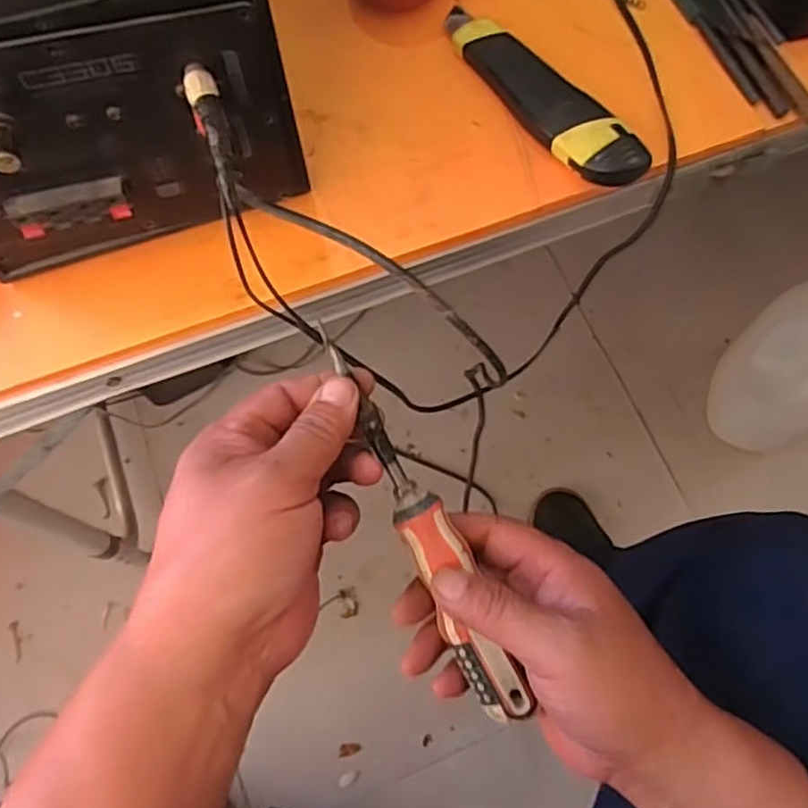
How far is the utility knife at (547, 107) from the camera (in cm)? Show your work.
Edges: (445, 20), (637, 180)
True size parallel to the image plane ~ 14.7 cm
Size in pixels = sqrt((637 - 445)**2 + (180 - 20)**2) = 250 px
Focal length ~ 690 px
Depth = focal length * true size / size in pixels = 690 * 14.7 / 250 = 40.6 cm
